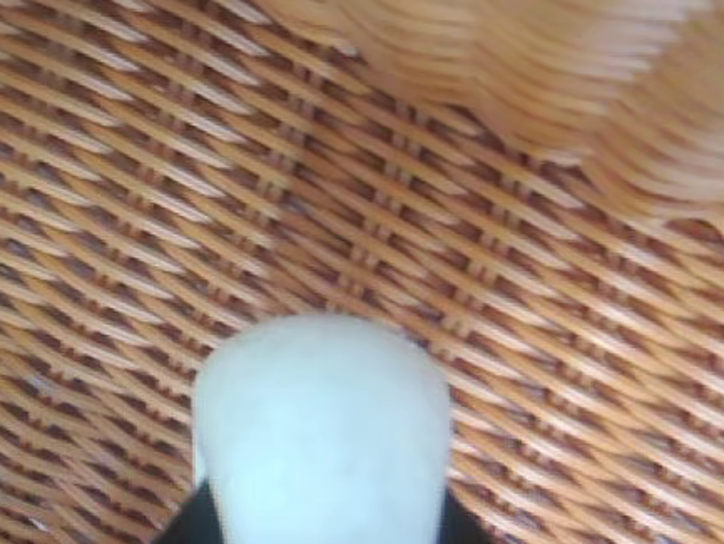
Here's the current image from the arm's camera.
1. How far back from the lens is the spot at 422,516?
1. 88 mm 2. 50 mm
1.
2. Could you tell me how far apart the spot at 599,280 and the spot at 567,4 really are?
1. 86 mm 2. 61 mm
2.
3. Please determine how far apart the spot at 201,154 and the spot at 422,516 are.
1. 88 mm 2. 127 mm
1.
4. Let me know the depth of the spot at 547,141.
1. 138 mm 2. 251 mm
1.
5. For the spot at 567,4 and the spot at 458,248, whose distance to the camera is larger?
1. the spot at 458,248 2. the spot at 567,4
1.
